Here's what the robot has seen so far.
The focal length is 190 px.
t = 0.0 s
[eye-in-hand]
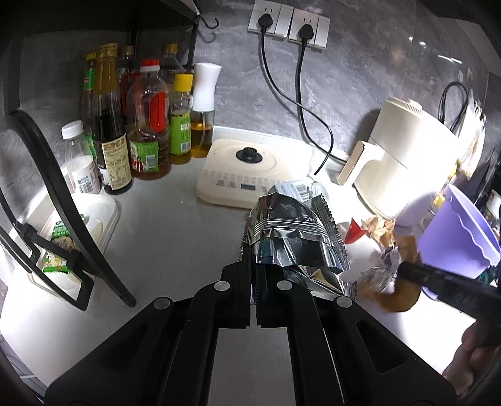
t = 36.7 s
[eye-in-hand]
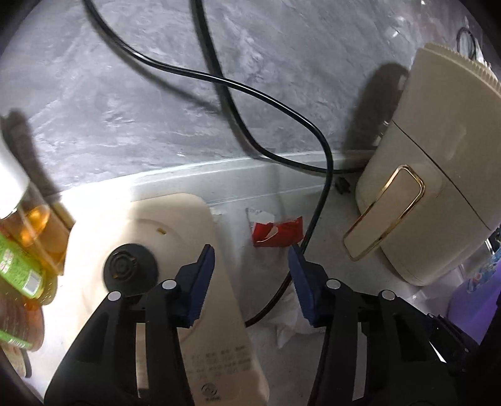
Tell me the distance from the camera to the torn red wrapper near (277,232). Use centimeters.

18.6

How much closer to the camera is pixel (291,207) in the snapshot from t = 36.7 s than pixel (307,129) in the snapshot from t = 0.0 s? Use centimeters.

21.6

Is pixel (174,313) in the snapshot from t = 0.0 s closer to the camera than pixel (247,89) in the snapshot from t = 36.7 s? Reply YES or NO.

YES

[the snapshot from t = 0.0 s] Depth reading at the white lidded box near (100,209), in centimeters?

22.8

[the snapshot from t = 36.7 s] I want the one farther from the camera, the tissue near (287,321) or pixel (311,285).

tissue near (287,321)

